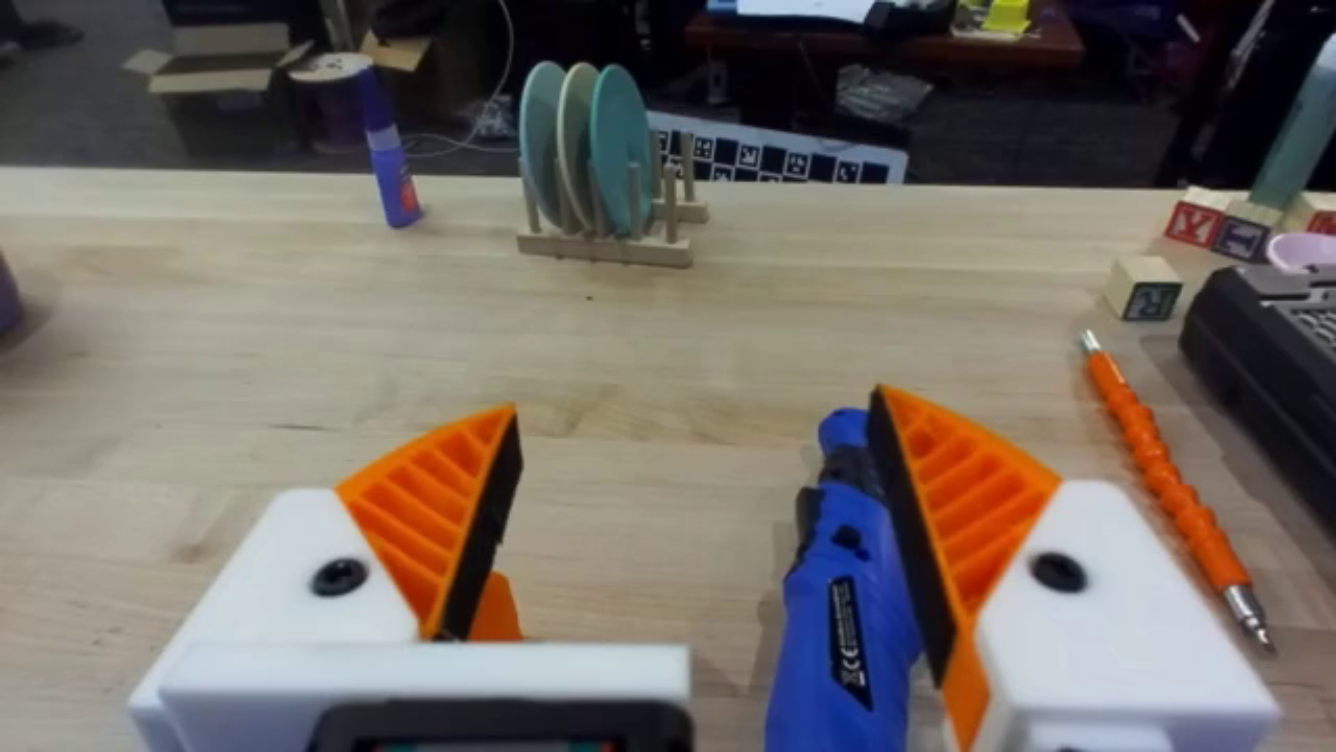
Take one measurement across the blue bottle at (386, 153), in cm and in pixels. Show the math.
Real size ≈ 11.4 cm
Edges: (363, 71), (406, 224)
Size in pixels = sqrt((406 - 363)^2 + (224 - 71)^2) = 159 px
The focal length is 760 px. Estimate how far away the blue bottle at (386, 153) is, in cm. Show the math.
Distance = focal length * real size / size in pixels = 760 * 11.4 / 159 = 54.5 cm
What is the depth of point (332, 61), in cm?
292.9
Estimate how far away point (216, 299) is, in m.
0.521
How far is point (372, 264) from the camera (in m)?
0.552
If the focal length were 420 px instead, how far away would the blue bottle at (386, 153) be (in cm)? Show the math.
Distance = focal length * real size / size in pixels = 420 * 11.4 / 159 = 30.1 cm
